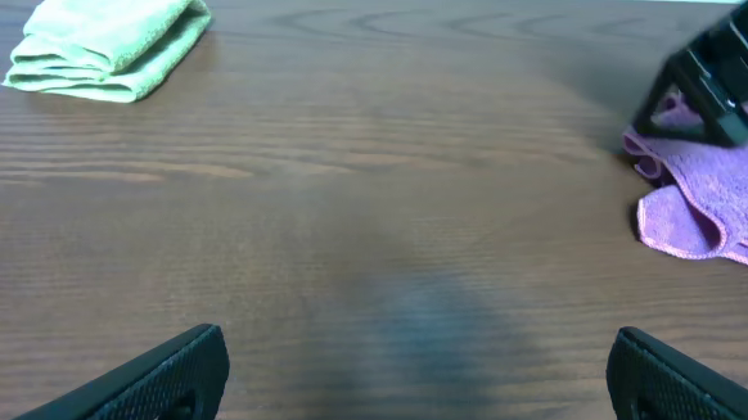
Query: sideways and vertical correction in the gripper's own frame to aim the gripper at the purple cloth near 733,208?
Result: 0.217 meters right, then 0.056 meters down
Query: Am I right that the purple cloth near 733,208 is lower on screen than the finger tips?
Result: no
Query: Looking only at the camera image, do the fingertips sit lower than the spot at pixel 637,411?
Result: no
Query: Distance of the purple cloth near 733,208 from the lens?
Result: 0.281 meters
